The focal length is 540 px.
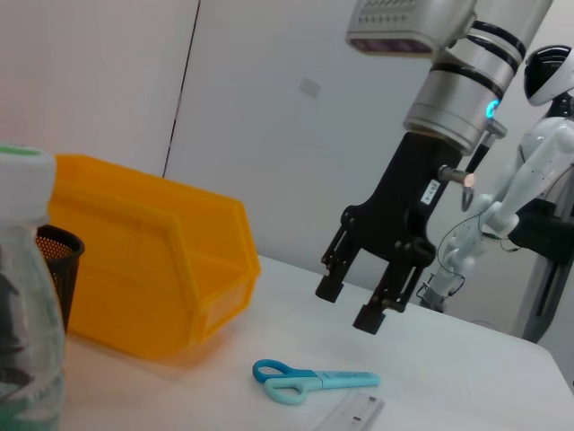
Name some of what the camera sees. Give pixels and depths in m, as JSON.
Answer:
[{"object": "scissors", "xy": [309, 382], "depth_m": 0.435}]

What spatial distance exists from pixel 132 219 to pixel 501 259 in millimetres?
1994

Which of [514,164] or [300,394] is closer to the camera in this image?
[300,394]

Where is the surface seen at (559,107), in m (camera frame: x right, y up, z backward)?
(0.911, 0.361, -1.806)

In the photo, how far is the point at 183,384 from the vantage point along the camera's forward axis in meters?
0.40

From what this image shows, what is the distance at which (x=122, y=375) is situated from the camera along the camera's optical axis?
39.2 centimetres

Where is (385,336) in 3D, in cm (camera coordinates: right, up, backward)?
(11.4, -13.0, -60.1)

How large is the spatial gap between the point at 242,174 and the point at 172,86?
165 millimetres

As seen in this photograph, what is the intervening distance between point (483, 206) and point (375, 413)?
63.74 inches

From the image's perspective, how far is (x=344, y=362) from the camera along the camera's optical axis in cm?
50.7

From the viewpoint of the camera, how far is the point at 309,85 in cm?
79.1

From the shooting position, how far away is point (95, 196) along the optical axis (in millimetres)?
396

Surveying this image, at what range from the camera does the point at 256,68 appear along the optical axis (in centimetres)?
80.6

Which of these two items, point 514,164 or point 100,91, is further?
point 514,164

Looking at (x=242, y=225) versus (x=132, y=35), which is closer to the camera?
(x=242, y=225)

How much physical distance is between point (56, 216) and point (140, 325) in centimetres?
10.3

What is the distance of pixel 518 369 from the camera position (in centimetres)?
60.1

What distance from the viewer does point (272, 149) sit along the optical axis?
0.82 meters
